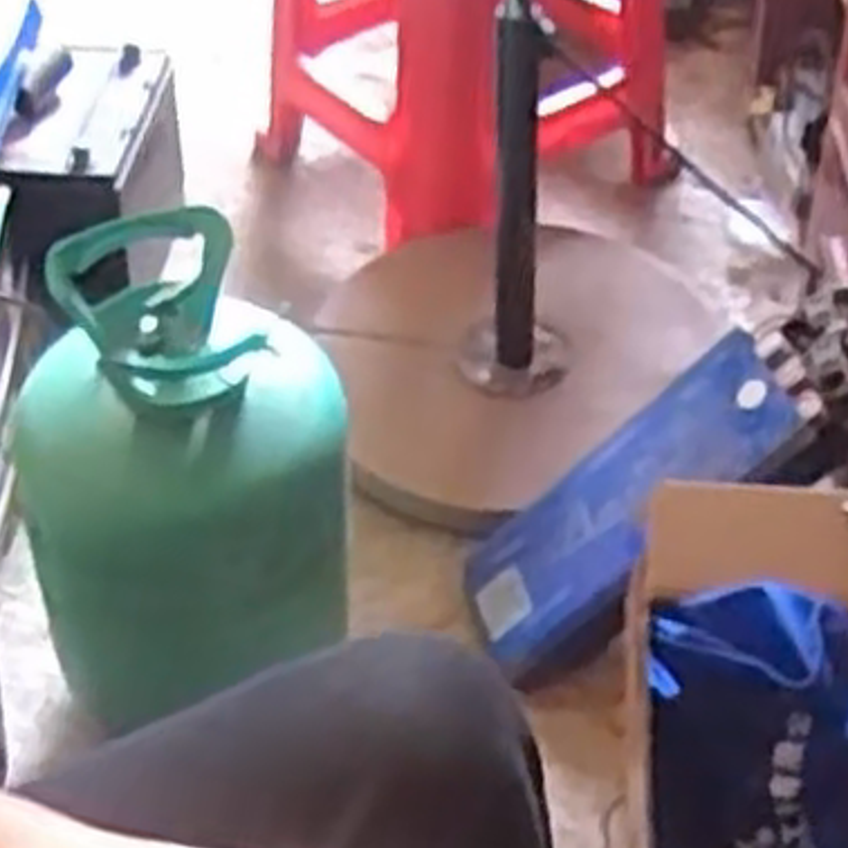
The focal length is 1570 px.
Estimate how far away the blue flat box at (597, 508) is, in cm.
127.8
